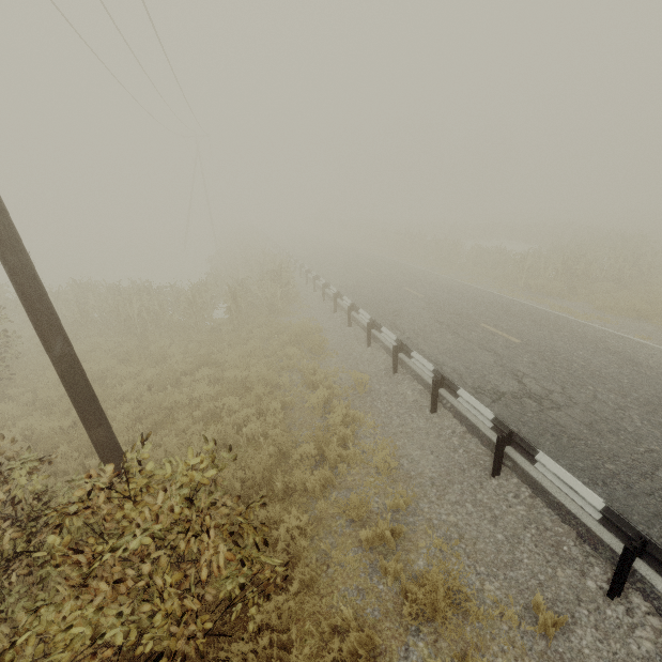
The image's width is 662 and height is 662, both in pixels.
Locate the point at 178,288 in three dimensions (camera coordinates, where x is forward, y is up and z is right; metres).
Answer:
(16.02, 2.01, -7.13)

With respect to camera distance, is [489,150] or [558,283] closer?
[558,283]

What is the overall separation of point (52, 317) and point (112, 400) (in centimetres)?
551

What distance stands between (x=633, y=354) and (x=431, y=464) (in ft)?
24.8

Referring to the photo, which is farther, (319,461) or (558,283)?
(558,283)

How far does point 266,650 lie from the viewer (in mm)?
3770

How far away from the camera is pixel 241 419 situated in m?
7.63

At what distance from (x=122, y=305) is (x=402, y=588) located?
531 inches

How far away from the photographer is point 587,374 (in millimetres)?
8504

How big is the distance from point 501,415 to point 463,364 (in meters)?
2.37

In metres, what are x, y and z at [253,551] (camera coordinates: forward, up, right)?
(3.55, -2.27, -0.79)

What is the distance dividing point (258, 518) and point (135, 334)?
10.8m

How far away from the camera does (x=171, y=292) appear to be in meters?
16.0

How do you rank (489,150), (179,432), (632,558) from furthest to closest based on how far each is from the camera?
(489,150) > (179,432) > (632,558)

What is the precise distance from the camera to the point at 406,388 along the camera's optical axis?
8849 mm

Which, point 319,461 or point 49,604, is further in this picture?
point 319,461

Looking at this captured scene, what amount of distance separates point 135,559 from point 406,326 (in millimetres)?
10821

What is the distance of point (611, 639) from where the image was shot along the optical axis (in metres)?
3.78

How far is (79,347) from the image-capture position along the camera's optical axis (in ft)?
39.0

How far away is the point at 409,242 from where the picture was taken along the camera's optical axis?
2851cm

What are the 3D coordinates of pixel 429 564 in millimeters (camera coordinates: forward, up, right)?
(4653, -3155, 1335)

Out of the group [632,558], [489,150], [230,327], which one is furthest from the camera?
[489,150]
